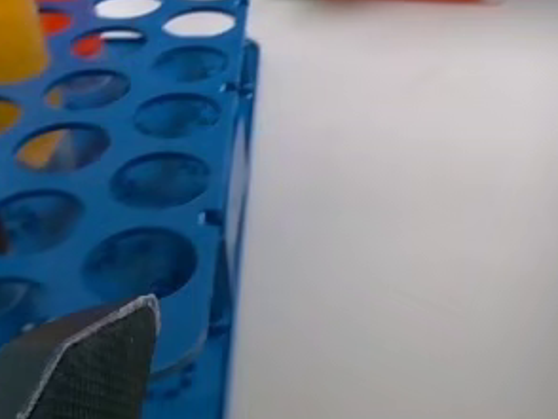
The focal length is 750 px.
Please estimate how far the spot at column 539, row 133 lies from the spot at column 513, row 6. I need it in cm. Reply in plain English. The distance of the spot at column 539, row 133 from the spot at column 513, row 6 is about 12.6cm.
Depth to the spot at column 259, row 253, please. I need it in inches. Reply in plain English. The depth of the spot at column 259, row 253 is 10.3in.
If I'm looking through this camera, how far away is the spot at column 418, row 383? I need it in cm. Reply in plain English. From the lens, the spot at column 418, row 383 is about 21.1cm away.
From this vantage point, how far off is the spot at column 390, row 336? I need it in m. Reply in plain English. The z-distance from the camera to the spot at column 390, row 336 is 0.225m.
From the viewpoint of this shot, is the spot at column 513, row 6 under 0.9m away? Yep.
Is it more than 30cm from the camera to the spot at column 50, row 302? Nope.
